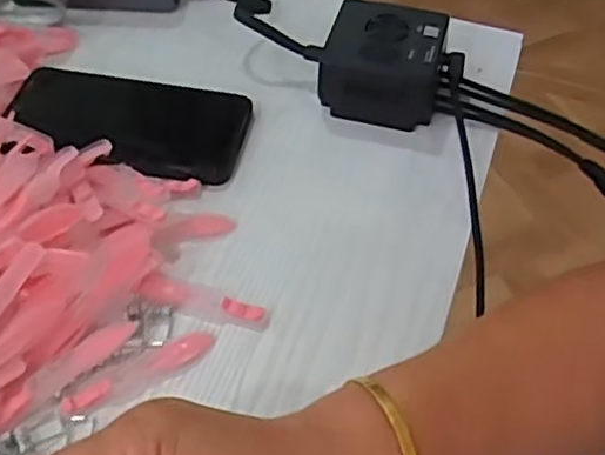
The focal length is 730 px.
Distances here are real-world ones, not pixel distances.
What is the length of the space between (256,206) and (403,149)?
0.355ft

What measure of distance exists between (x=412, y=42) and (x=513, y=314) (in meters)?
0.211

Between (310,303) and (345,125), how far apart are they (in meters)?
0.142

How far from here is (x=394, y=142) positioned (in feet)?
1.617

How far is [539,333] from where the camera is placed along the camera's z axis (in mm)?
339

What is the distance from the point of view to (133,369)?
0.389 metres

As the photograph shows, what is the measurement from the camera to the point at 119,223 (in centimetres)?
44.2

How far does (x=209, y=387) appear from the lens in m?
0.394

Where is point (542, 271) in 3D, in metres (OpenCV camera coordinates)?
(0.449, 0.080, 1.359)

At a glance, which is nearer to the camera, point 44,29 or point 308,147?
point 308,147

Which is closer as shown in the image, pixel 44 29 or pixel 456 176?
pixel 456 176

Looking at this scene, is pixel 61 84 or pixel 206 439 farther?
pixel 61 84

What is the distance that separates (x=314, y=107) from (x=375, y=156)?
0.062 metres

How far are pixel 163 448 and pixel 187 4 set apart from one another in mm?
402

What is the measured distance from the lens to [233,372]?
39.8cm

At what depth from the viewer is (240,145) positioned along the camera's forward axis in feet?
1.590

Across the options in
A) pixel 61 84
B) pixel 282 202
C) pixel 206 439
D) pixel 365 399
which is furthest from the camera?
pixel 61 84

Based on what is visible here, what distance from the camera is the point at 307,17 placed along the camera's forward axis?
0.583 metres

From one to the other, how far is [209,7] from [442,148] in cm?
23.3

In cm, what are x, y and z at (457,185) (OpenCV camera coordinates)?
(9.9, -2.7, 46.3)

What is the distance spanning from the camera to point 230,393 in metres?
0.393

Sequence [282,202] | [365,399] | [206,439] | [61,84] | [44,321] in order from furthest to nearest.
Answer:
[61,84] → [282,202] → [44,321] → [365,399] → [206,439]

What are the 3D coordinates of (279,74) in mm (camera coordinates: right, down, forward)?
(-17, -112, 530)
